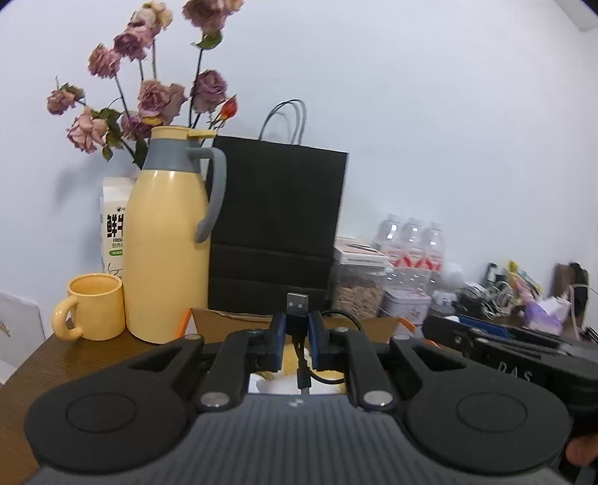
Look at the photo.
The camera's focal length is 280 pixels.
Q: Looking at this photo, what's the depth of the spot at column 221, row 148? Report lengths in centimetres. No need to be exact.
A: 47 cm
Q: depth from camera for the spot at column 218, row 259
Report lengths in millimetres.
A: 505 mm
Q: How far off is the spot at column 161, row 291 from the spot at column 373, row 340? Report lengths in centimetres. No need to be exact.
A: 33 cm
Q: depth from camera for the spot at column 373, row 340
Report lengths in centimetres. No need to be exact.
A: 42 cm
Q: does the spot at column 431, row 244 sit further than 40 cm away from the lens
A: yes
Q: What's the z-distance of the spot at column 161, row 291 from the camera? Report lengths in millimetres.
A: 350 mm
